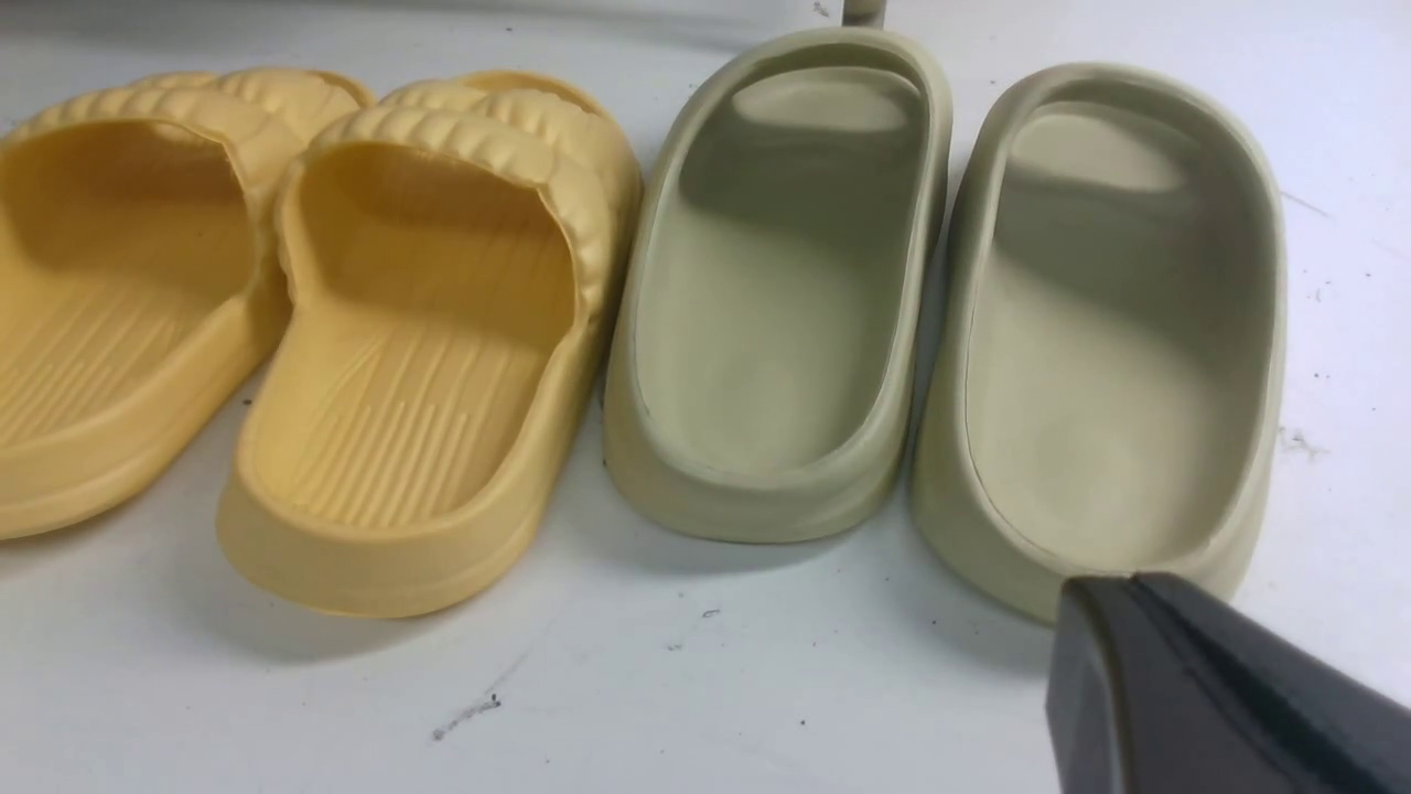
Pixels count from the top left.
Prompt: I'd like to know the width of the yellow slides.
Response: About 9.3 cm.

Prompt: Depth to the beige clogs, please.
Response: About 30.4 cm.

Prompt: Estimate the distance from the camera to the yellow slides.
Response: About 30.3 cm.

